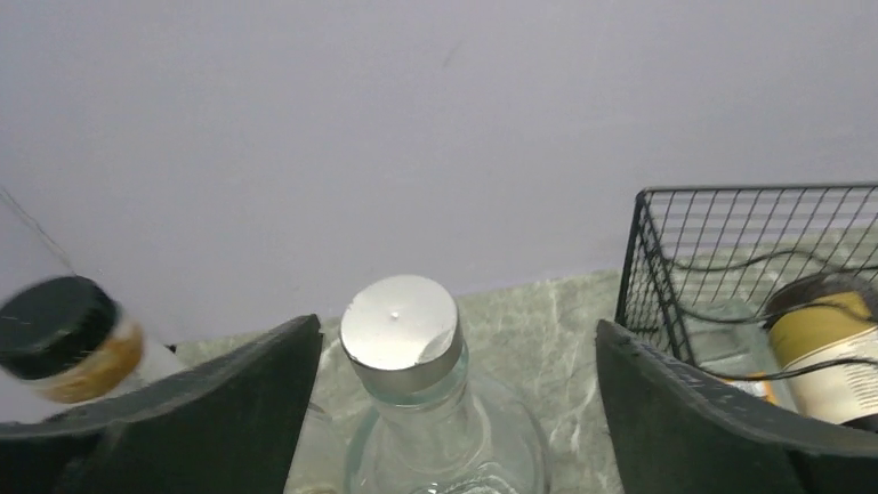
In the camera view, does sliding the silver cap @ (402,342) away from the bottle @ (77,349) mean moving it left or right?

right

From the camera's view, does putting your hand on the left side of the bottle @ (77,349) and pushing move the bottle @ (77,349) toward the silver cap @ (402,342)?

yes

